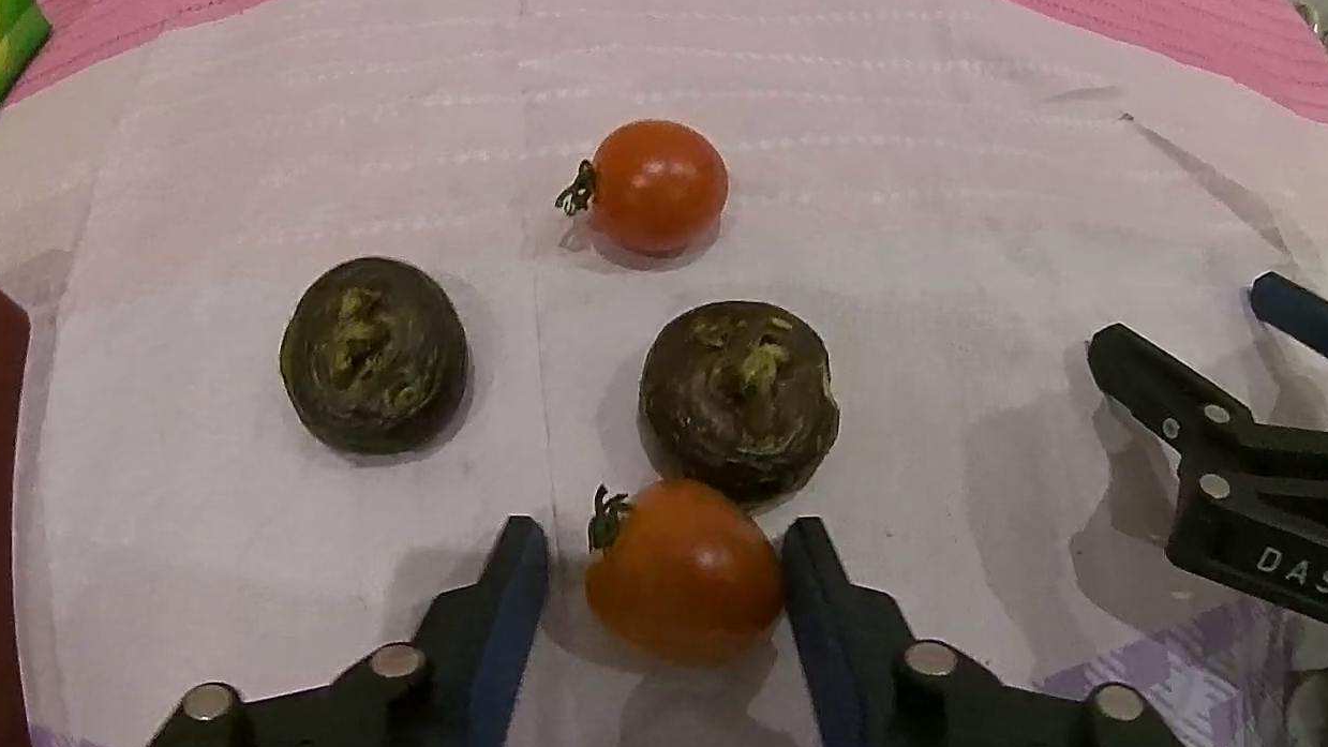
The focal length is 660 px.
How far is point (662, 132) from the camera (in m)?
0.14
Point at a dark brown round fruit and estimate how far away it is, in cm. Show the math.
Pixel: (739, 401)
Opposite edges: (717, 302), (758, 506)
Apparent size = √((758 − 717)² + (506 − 302)²) = 208 px
Real size ≈ 4.0 cm
Distance = focal length × real size ÷ apparent size = 660 × 4.0 ÷ 208 = 12.7 cm
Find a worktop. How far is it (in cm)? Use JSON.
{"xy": [941, 302], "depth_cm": 15.8}
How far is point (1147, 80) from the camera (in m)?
0.22
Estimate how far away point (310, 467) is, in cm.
12.7
